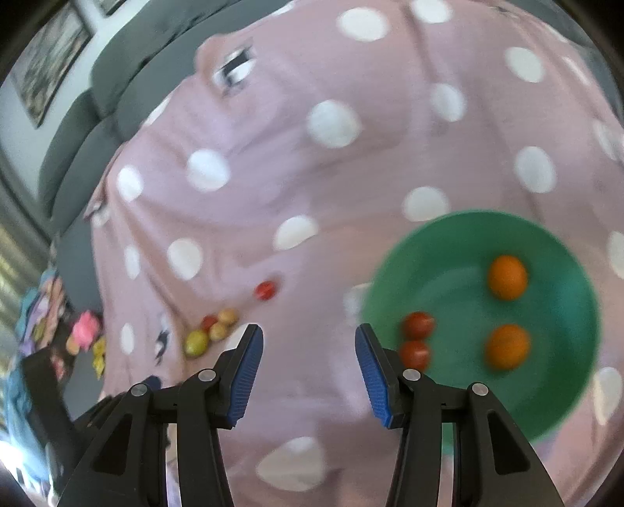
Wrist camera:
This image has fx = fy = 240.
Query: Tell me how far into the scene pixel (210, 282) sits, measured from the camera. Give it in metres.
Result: Approx. 0.368 meters.
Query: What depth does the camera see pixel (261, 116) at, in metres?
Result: Approx. 0.282 meters.
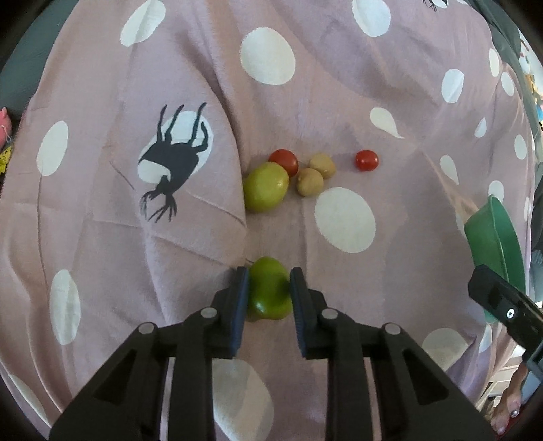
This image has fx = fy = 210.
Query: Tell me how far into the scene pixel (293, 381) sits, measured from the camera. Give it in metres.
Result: Approx. 0.115 meters.
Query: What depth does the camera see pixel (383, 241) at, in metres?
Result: Approx. 0.189 meters.
